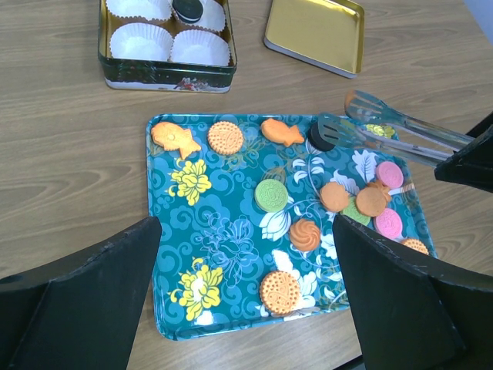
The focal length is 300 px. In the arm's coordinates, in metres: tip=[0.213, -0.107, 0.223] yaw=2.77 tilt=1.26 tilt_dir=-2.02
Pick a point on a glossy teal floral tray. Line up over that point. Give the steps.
Glossy teal floral tray: pixel (219, 246)
Going straight down, the gripper lands at: (203, 268)
Gap right in the picture ≈ 0.018 m
Gap up in the picture ≈ 0.025 m
Picture right, in the arm's axes = (cos(yaw), sin(yaw)) = (cos(2.77), sin(2.77)) = (-0.932, 0.363)
Picture up, in the arm's axes = (-sin(yaw), cos(yaw)) = (-0.363, -0.932)
Move = gap right * picture right + gap up * picture up = 0.018 * (-0.932, 0.363) + 0.025 * (-0.363, -0.932) = (-0.026, -0.017) m
Target = tip + move = (0.213, -0.107) + (-0.026, -0.017) = (0.187, -0.124) m
Length of the move = sqrt((-0.026)^2 + (-0.017)^2) = 0.031 m
Lined up before the move (within 0.02 m)? 0.031 >= 0.02, so no
